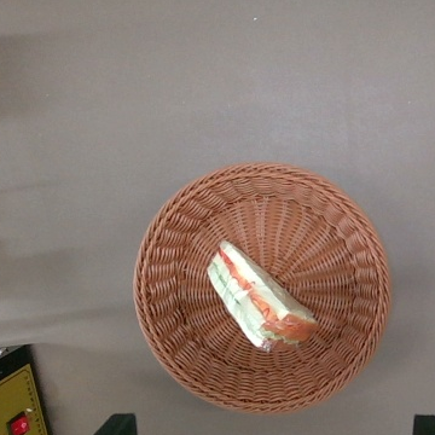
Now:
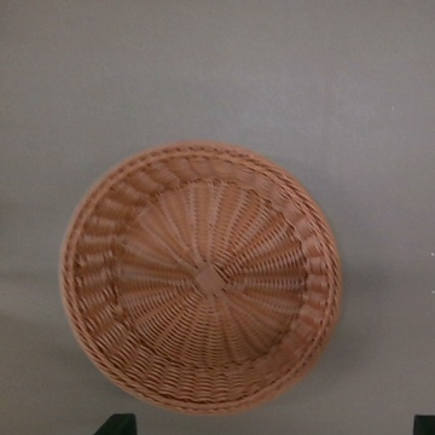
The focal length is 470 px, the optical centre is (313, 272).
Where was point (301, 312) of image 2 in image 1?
[355, 305]
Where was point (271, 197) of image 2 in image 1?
[311, 203]
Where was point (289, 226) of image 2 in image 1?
[331, 227]
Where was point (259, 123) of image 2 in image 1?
[289, 138]
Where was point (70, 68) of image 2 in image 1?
[115, 120]
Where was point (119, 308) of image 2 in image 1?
[188, 328]
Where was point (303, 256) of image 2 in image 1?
[349, 253]
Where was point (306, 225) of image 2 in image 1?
[347, 223]
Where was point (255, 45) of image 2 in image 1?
[274, 68]
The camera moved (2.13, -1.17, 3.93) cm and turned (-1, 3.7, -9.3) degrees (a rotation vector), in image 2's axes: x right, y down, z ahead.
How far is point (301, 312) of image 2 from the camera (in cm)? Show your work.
Match in image 1: (355, 305)
Lens distortion: small
Corrected for the turn = (355, 305) rotated by (1, -3.7, 9.3) degrees = (319, 301)
Disparity in x = 319 − 301 = 18 px
Pixels from centre = 319 − 313 = 6 px
Depth = (focal length × move right − pixels from centre × move ahead) ÷ disparity = (470 × 2.13 − 6 × 3.93) ÷ 18 = (1001.1 − 23.58) ÷ 18 = 977.52 ÷ 18 = 54.3 cm
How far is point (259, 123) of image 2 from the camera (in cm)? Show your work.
Match in image 1: (289, 138)
Lens distortion: small
Corrected for the turn = (289, 138) rotated by (1, -3.7, 9.3) degrees = (281, 124)
Disparity in x = 281 − 259 = 22 px
Pixels from centre = 281 − 313 = -32 px
Depth = (focal length × move right − pixels from centre × move ahead) ÷ disparity = (470 × 2.13 − (-32) × 3.93) ÷ 22 = (1001.1 − (-125.76)) ÷ 22 = 1126.86 ÷ 22 = 51.2 cm
